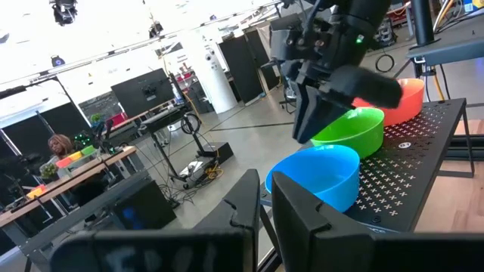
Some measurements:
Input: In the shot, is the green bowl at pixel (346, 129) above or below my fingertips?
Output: Above
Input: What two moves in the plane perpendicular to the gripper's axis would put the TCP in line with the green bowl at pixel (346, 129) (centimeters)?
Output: Right by 17cm, then down by 8cm
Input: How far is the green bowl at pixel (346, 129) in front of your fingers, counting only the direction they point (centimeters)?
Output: 32cm
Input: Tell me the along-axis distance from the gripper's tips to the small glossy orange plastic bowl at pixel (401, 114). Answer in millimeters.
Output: 298mm
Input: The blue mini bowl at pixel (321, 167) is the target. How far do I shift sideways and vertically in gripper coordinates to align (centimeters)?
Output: Right by 10cm, then down by 10cm
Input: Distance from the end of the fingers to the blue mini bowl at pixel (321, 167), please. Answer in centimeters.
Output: 26cm
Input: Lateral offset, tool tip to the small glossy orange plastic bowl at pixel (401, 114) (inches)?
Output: Right by 10in
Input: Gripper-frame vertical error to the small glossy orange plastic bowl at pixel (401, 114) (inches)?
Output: Down by 2in
